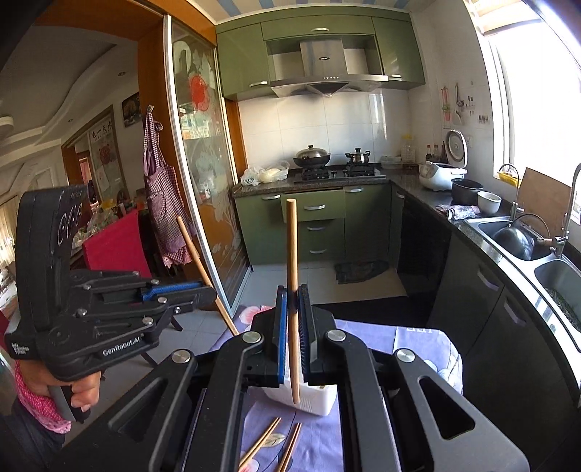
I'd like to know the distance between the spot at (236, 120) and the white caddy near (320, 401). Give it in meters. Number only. 2.215
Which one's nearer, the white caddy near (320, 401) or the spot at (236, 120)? white caddy near (320, 401)
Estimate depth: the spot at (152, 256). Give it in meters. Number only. 2.299
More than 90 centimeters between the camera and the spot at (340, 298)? Yes.
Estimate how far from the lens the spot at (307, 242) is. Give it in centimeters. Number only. 191.6
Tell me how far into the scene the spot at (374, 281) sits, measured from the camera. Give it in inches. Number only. 69.6
